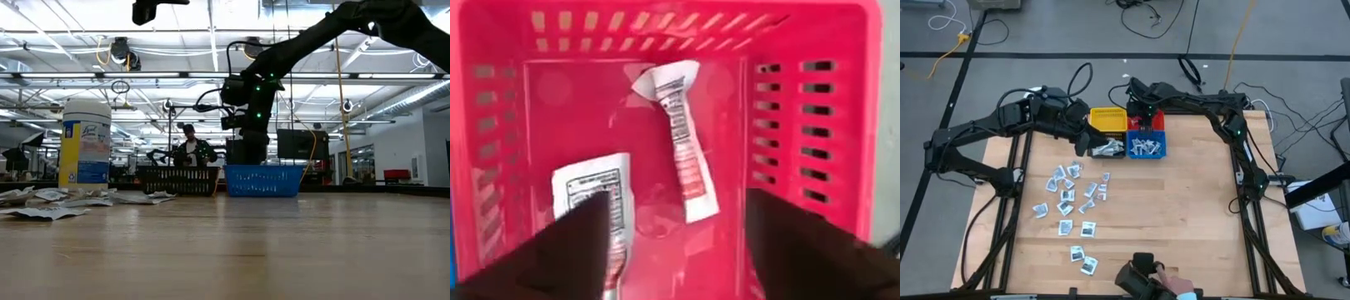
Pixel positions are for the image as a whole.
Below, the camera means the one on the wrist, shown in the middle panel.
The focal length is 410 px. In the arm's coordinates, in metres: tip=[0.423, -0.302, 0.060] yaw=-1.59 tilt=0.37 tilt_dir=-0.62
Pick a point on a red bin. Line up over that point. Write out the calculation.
Red bin: pixel (460, 133)
Where the gripper would land: (636, 175)
Gap right in the image ≈ -0.053 m
Gap up in the image ≈ 0.020 m
Image right, in the arm's axes = (cos(yaw), sin(yaw)) = (cos(-1.59), sin(-1.59)) = (-0.019, -1.000)
Image up, in the arm's axes = (-sin(yaw), cos(yaw)) = (1.000, -0.019)
Move = gap right × image right + gap up × image up = -0.053 × (-0.019, -1.000) + 0.020 × (1.000, -0.019) = (0.021, 0.053) m
Goal = tip + move = (0.423, -0.302) + (0.021, 0.053) = (0.444, -0.249) m
Length of the move = √(0.021² + 0.053²) = 0.057 m
Lined up before moving (within 0.02 m)? 0.057 ≥ 0.02, so no
